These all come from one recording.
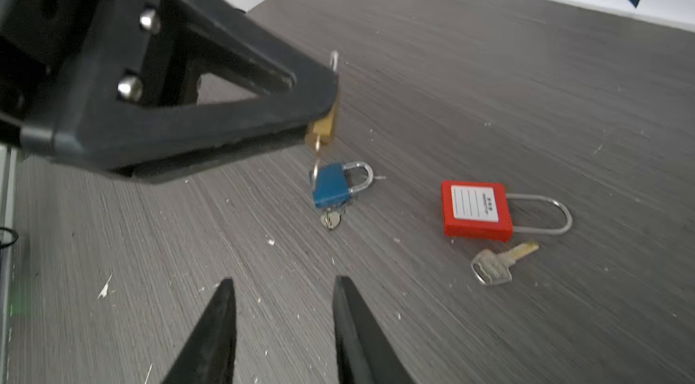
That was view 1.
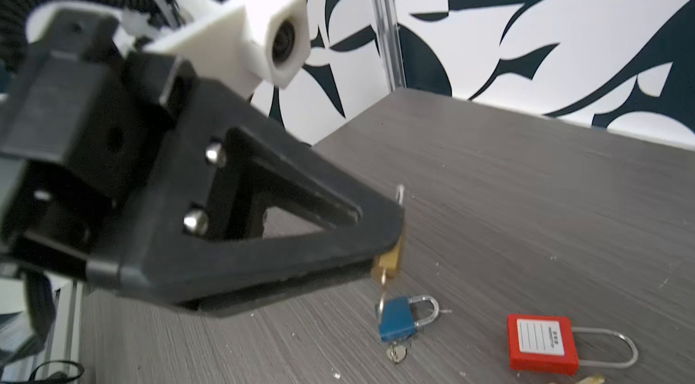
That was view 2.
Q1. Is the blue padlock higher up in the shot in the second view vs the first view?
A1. no

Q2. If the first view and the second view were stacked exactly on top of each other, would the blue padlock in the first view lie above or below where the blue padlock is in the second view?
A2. above

